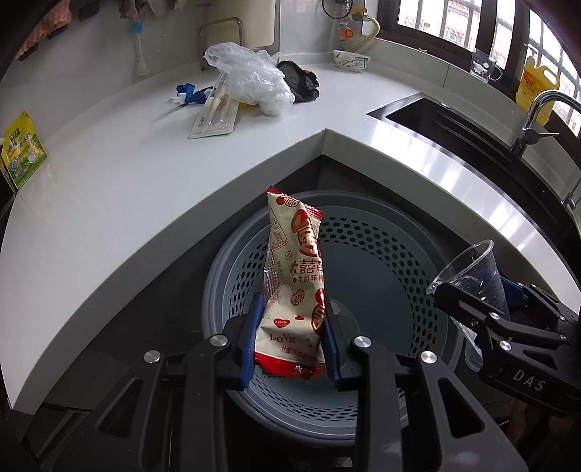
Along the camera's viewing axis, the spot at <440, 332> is 7.5 in out.
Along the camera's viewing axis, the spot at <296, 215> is 5.3 in out.
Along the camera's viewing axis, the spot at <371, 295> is 13.8 in out.
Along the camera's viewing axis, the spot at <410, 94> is 16.5 in out.
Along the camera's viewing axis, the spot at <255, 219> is 9.0 in out.
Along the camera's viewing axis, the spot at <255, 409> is 5.2 in out.
